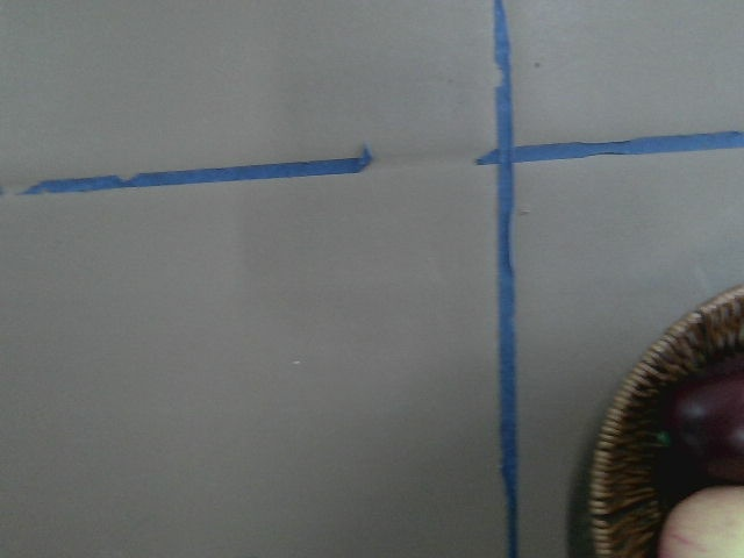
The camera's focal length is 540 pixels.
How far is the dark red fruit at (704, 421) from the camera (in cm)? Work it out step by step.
Real size ≈ 4.8 cm
Endpoints: (704, 371), (704, 471)
Size in pixels = 471 - 371 = 100 px
Depth = focal length × real size / size in pixels = 540 × 4.8 / 100 = 25.9 cm
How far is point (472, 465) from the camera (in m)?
0.325
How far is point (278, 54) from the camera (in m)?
0.377
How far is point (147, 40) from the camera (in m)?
0.397
